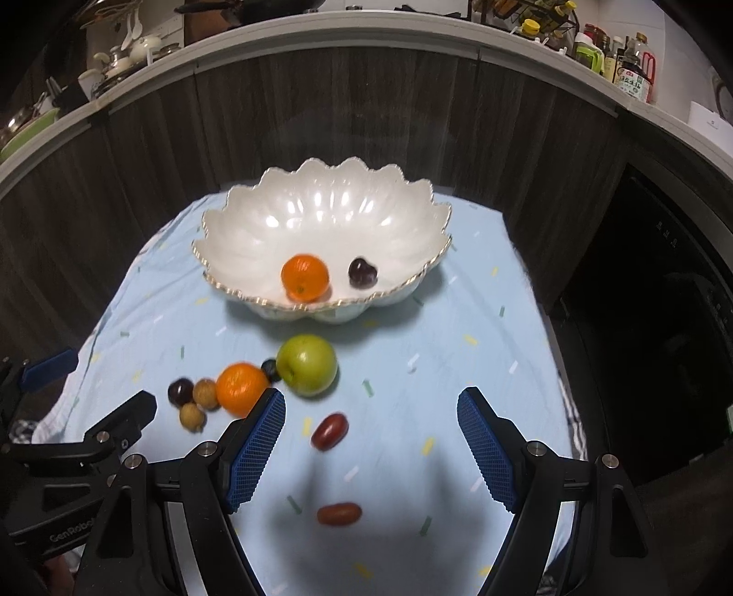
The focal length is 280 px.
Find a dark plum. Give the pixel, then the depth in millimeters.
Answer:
(362, 273), 284 millimeters

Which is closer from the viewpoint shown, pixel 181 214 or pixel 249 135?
pixel 181 214

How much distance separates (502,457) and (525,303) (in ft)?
0.872

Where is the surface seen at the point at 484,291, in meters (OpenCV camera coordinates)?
(0.127, -0.027, 0.300)

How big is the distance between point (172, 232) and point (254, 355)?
11.97 inches

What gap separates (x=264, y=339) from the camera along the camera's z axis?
25.9 cm

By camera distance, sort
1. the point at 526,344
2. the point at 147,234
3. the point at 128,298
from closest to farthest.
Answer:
1. the point at 526,344
2. the point at 128,298
3. the point at 147,234

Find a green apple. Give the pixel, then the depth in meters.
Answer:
(307, 364), 0.202 meters

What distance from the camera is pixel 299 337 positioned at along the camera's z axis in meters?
0.214

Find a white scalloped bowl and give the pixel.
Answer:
(320, 206)

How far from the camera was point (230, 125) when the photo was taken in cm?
47.2

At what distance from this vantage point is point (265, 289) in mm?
290

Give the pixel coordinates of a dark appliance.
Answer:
[664,321]

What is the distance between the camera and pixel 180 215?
0.396m

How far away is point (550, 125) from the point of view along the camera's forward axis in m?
0.406

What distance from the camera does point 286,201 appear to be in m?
0.367

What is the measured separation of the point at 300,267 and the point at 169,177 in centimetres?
66.7

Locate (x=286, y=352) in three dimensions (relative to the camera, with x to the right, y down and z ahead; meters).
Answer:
(-0.065, 0.028, 0.209)

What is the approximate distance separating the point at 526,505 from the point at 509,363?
218mm

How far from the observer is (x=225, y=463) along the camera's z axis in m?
0.064

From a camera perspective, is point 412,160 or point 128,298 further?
point 412,160
